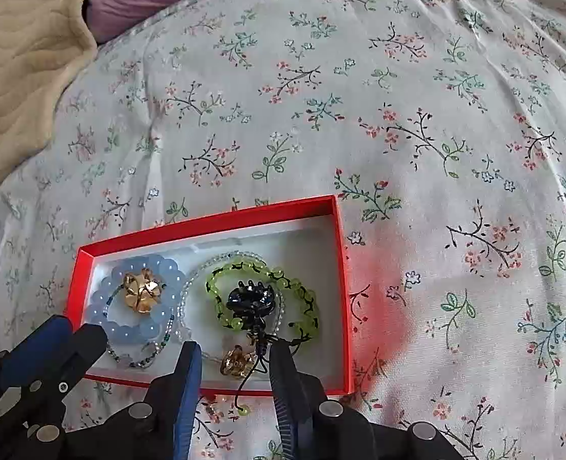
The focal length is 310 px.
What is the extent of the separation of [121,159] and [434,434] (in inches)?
14.49

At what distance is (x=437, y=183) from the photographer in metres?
0.208

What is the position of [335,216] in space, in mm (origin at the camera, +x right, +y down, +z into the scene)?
(27, -7, 158)

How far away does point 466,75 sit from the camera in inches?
9.20

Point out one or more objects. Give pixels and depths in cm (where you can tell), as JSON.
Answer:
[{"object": "green bead bracelet", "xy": [302, 292]}, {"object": "small gold charm", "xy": [234, 359], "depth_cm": 15.4}, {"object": "red box", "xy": [206, 225], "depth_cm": 18.5}, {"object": "black ornament", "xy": [252, 300], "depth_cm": 16.2}, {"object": "blue bead bracelet", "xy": [159, 267]}, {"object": "gold ring", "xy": [142, 292]}]

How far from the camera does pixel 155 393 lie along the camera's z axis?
77 mm

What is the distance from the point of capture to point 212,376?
158 millimetres

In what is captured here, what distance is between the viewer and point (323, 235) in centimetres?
17.2

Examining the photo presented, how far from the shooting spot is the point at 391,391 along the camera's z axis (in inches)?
6.17

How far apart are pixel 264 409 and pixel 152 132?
0.298 meters

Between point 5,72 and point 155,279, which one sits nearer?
point 155,279

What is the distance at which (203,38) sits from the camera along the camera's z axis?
0.322 metres

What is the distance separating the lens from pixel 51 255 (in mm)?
293

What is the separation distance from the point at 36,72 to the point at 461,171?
700 millimetres

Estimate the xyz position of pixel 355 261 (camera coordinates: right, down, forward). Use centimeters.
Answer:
(5.0, 2.0, 20.7)

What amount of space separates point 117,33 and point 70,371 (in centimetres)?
58.6

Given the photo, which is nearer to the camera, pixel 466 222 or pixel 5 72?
pixel 466 222

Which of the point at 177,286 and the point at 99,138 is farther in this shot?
the point at 99,138
